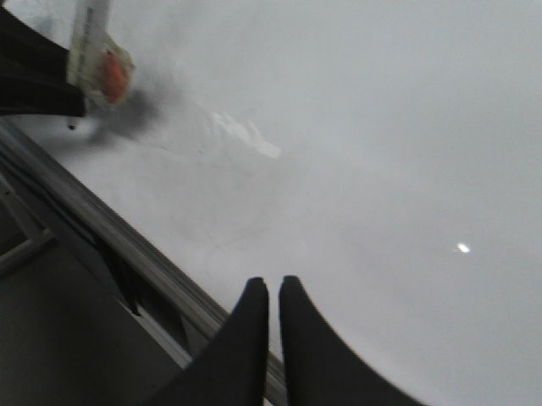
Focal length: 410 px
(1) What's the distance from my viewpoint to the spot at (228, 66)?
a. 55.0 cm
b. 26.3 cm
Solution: b
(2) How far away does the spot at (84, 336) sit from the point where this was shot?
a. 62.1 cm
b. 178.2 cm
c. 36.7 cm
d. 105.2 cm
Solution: d
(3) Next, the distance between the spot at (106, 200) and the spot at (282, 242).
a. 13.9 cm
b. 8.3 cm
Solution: a
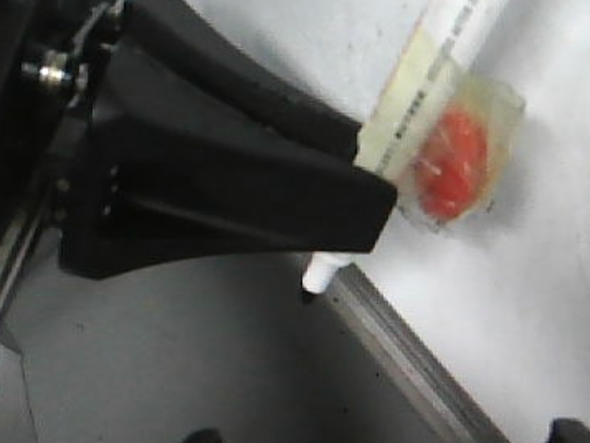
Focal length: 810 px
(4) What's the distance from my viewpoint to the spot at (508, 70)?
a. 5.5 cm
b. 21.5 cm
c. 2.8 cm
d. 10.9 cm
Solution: b
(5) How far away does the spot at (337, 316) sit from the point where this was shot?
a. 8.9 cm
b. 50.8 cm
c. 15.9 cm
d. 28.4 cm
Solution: d
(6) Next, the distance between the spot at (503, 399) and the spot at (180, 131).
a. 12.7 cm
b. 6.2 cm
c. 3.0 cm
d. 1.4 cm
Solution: a
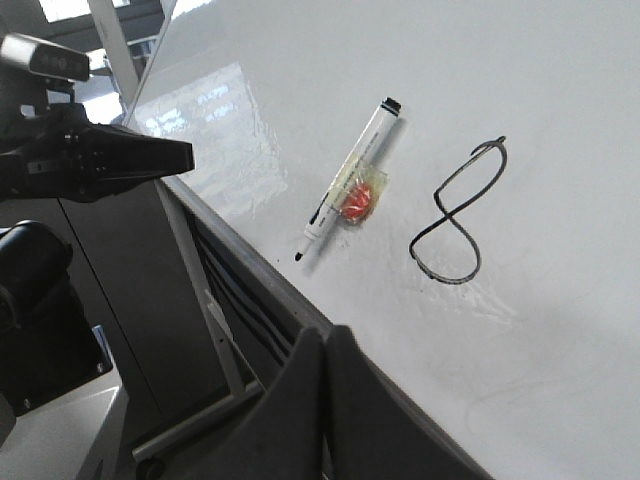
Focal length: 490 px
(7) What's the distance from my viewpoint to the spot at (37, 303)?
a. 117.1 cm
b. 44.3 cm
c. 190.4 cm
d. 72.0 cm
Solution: b
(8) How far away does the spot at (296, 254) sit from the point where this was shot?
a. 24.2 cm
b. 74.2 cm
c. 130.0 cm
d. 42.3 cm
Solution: d
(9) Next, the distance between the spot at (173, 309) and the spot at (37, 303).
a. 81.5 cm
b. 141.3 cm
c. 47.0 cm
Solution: a
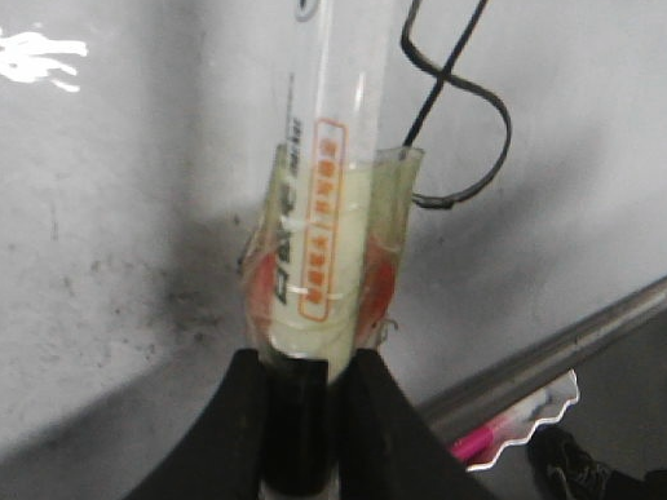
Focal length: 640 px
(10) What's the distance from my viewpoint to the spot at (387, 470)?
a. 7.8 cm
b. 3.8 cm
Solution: a
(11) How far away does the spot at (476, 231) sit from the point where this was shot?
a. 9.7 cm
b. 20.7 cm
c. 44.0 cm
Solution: b
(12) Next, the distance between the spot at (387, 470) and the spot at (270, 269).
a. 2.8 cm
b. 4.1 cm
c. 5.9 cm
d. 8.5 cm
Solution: b
